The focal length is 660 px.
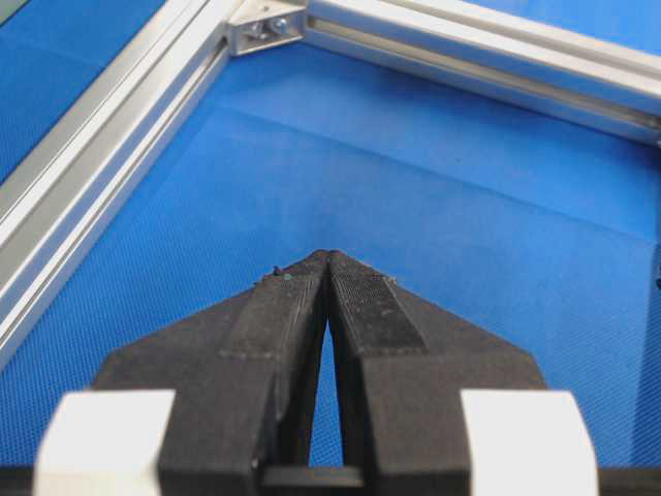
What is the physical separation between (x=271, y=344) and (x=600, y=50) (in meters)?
0.28

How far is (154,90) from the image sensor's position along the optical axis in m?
0.28

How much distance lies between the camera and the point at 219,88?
32.0 centimetres

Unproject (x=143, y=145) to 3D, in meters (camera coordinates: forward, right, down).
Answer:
(0.279, -0.075, -0.042)

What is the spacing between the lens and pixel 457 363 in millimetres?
75

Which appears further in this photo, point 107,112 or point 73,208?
point 107,112

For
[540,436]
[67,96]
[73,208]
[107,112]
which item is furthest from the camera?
[67,96]

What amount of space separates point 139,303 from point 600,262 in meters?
0.19

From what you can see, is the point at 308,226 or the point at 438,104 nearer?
the point at 308,226

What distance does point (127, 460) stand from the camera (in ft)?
0.20

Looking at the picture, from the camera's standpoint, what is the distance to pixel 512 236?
0.918ft

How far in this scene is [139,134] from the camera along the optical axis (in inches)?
10.84

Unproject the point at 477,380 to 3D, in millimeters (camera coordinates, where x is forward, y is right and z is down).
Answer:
(72, 17, 15)

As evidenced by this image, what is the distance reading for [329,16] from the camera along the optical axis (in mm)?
327

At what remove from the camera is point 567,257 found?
0.28 m

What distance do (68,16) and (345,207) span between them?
0.611 feet

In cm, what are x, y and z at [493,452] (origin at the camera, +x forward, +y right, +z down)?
(6.3, 1.7, 2.0)

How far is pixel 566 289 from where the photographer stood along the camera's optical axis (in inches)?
10.46

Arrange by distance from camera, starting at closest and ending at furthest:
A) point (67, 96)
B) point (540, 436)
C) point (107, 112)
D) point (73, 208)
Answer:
point (540, 436) < point (73, 208) < point (107, 112) < point (67, 96)

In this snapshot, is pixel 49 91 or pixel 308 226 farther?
pixel 49 91

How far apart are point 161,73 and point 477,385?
0.25m

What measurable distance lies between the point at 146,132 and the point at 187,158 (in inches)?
0.85

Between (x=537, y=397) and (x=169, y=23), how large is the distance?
0.29 m
